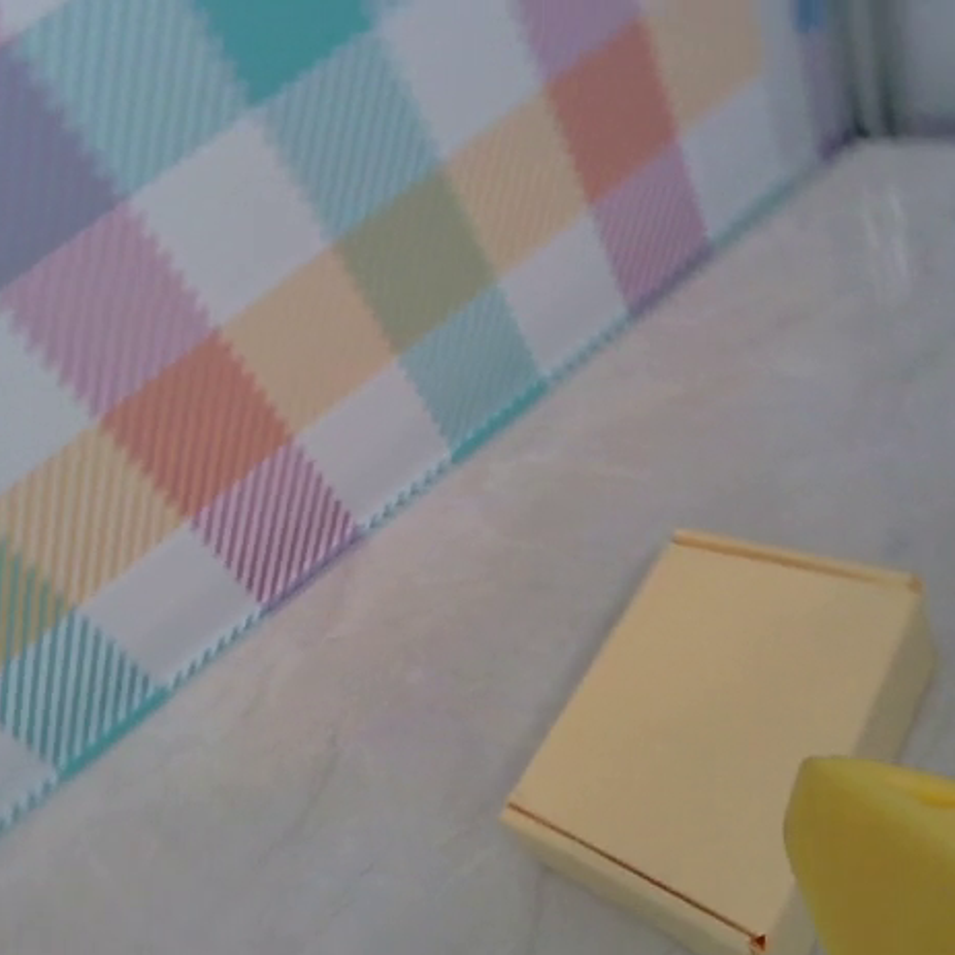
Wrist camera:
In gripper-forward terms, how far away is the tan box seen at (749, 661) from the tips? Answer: For the fingertips to be even with the tan box seen at (749, 661), the arm must advance 7.1 in.
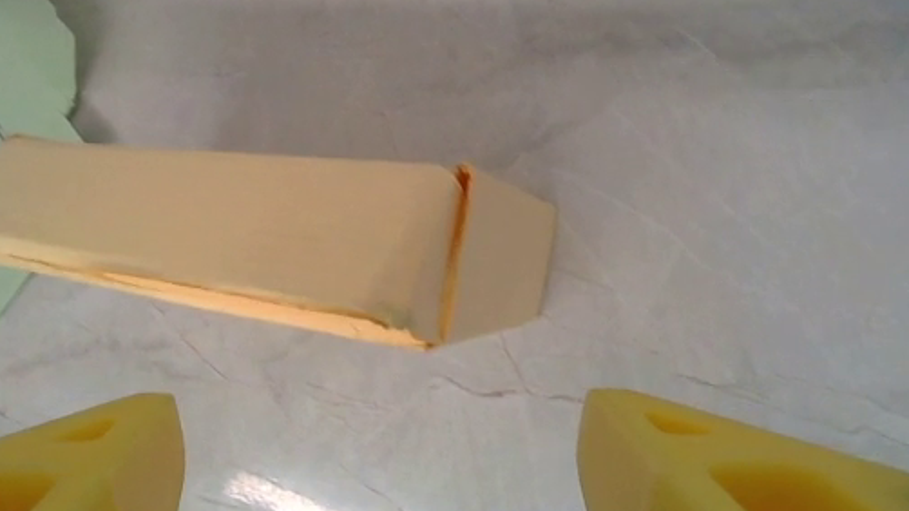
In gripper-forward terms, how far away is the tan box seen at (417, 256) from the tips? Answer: For the fingertips to be even with the tan box seen at (417, 256), the arm must advance 2.2 in.
